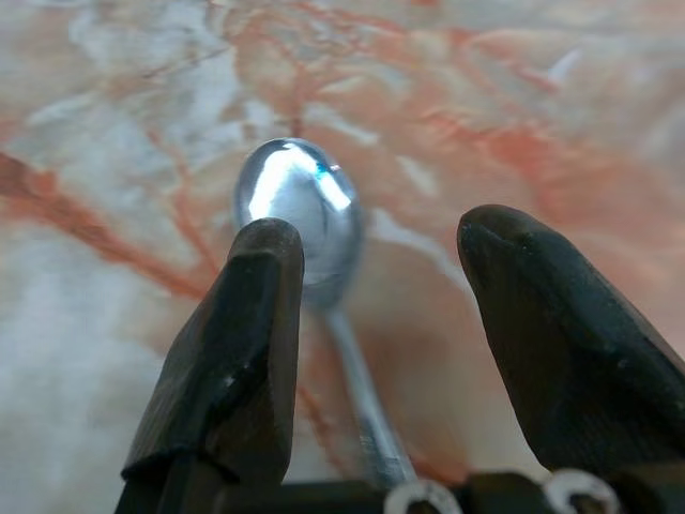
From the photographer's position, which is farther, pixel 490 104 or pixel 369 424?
pixel 490 104

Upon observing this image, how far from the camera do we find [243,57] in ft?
0.702

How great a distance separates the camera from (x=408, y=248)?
14.8 cm

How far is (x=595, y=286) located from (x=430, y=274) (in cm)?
7.9

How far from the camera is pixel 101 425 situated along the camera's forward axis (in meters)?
0.116

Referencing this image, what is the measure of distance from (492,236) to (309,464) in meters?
0.073

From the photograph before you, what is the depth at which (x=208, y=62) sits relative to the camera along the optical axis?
0.695ft

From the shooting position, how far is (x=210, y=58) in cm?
21.5

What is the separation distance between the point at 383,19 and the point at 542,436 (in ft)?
0.755

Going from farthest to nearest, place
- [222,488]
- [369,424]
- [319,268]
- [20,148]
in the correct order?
[20,148]
[319,268]
[369,424]
[222,488]

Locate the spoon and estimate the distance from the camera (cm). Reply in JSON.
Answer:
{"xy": [294, 210], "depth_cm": 13.9}

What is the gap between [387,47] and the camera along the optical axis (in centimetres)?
21.9

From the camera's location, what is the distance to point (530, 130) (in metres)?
0.178

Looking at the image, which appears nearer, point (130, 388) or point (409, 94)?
point (130, 388)

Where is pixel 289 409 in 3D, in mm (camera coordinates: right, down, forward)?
(-10, 28, 78)

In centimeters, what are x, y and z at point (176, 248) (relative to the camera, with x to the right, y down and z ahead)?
(-5.7, -0.1, 14.8)

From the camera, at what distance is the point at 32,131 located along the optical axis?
182mm

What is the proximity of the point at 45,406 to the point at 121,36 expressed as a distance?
0.640ft
